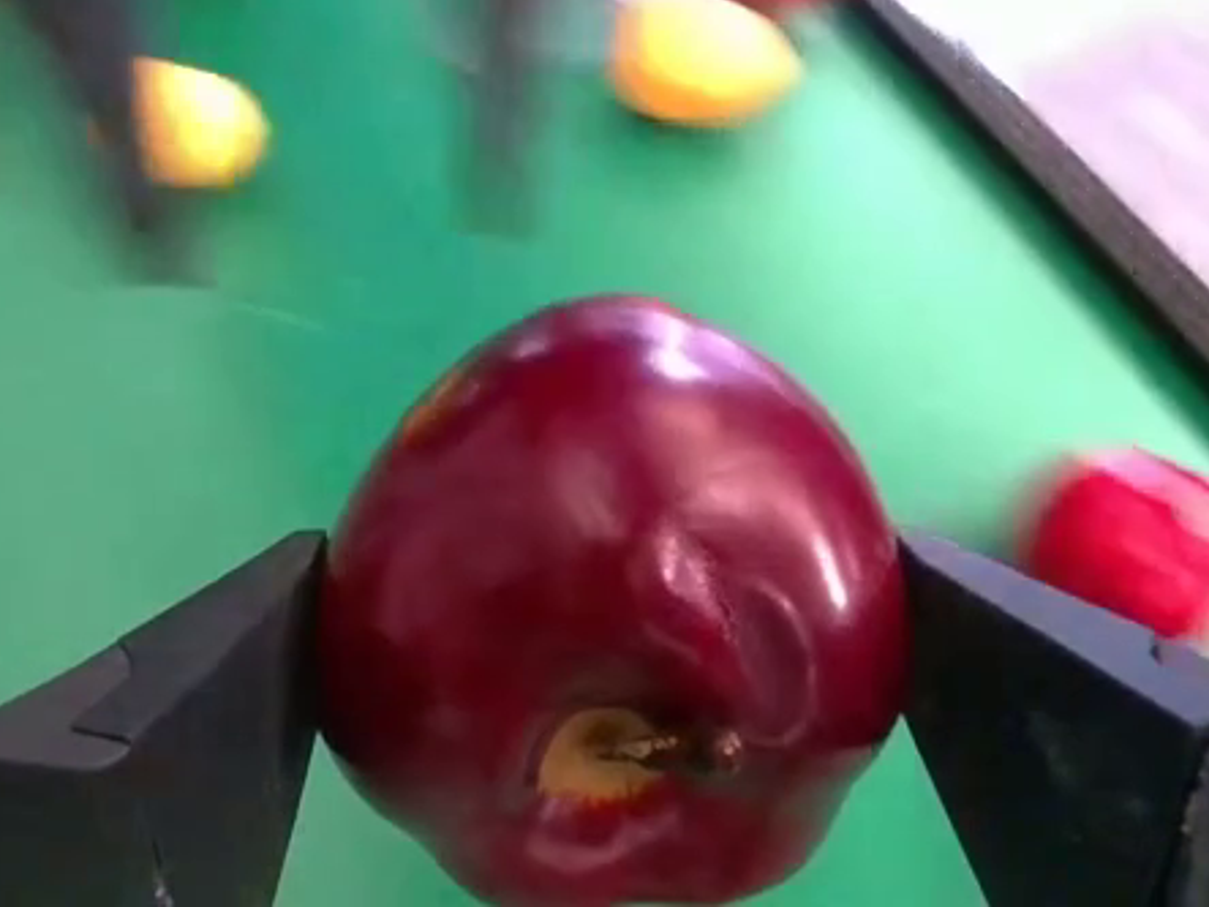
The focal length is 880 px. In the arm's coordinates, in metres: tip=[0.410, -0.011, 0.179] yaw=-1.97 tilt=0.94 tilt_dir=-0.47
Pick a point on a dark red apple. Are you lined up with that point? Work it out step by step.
Dark red apple: pixel (611, 595)
Going straight down, the gripper lands at: (627, 565)
Error right in the picture ≈ -0.007 m
Error up in the picture ≈ -0.014 m
Picture right, in the arm's axes = (cos(yaw), sin(yaw)) = (cos(-1.97), sin(-1.97)) = (-0.389, -0.921)
Picture up, in the arm's axes = (-sin(yaw), cos(yaw)) = (0.921, -0.389)
Move = error right × picture right + error up × picture up = -0.007 × (-0.389, -0.921) + (-0.014) × (0.921, -0.389) = (-0.010, 0.012) m
Target = tip + move = (0.410, -0.011) + (-0.010, 0.012) = (0.400, 0.001) m
Distance to move = √((-0.010)² + 0.012²) = 0.016 m
Lined up (within 0.02 m)? 0.016 < 0.02, so yes
